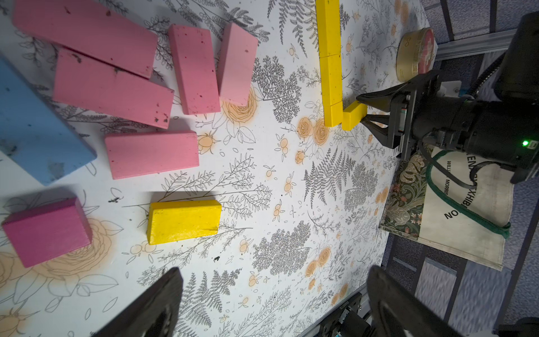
Question: If the camera fired its flash, would the short yellow block at (x=354, y=116) catch more of that light than the pink blocks at (x=192, y=70)?
Answer: no

Question: If a robot wrongly reported which side of the pink blocks at (x=192, y=70) the short yellow block at (x=354, y=116) is on, what did it report, left or right?
Answer: left

Question: Sweeping the gripper from the image's right edge toward its left edge, which object does it meet first, the short yellow block at (x=354, y=116) or the pink blocks at (x=192, y=70)?
Answer: the short yellow block

Question: In OpenGL-style texture coordinates with v = 0 at the bottom of the image, which has the smaller v, the pink blocks at (x=192, y=70) or the loose yellow block at (x=183, y=221)?
Answer: the loose yellow block

Question: If a hand at the photo's centre retreats from the loose yellow block at (x=183, y=221), does it go right or left?
Answer: right

Question: With +z pointing forward from the camera, does the pink blocks at (x=192, y=70) have the greater z coordinate compared with the short yellow block at (x=354, y=116)?
Answer: no

